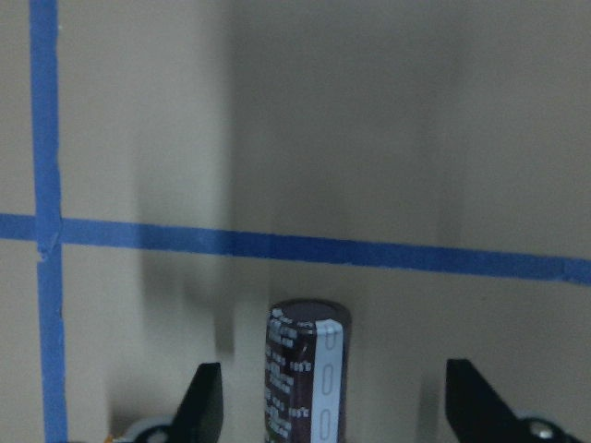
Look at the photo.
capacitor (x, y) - (305, 369)
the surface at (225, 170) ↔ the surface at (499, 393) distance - 14.1 centimeters.
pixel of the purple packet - No purple packet visible.
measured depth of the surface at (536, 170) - 15.7 centimeters.
